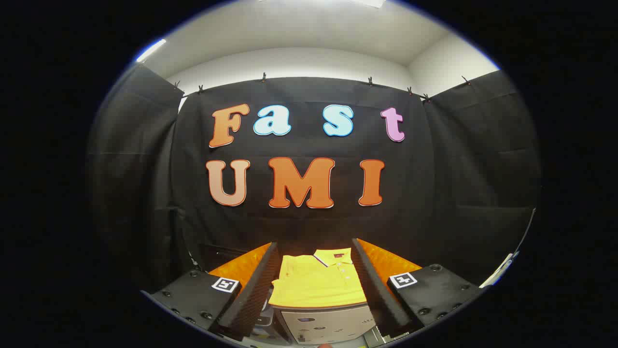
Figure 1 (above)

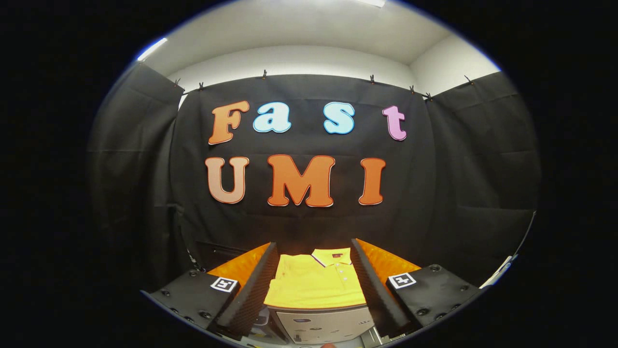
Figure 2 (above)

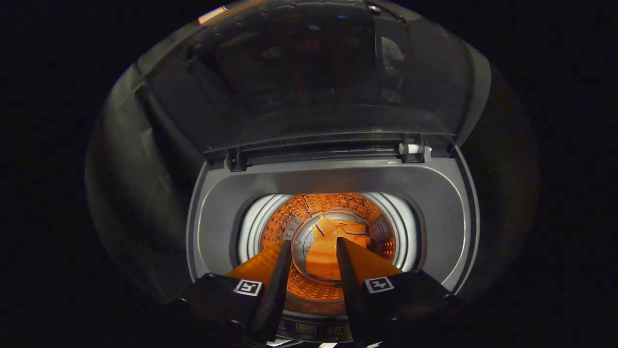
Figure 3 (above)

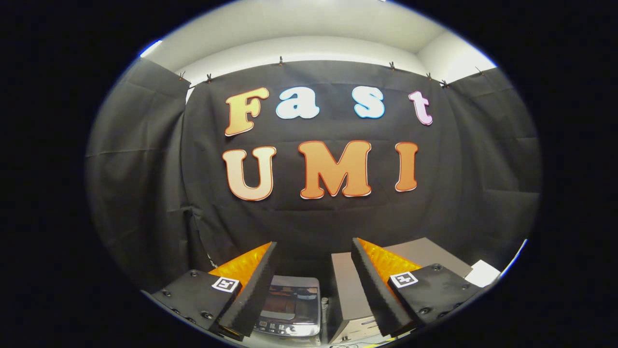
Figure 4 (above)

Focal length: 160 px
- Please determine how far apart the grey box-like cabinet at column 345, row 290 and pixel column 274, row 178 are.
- 66cm
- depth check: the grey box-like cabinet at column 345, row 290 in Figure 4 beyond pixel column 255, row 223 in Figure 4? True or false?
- false
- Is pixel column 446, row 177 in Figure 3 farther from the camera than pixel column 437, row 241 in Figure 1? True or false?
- false
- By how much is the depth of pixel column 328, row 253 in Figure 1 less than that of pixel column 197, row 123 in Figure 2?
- 29cm
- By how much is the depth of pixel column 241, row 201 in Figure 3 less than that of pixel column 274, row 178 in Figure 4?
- 57cm
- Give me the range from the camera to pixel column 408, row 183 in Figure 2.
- 94cm
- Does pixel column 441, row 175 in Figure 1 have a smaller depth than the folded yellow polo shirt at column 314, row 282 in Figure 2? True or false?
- false
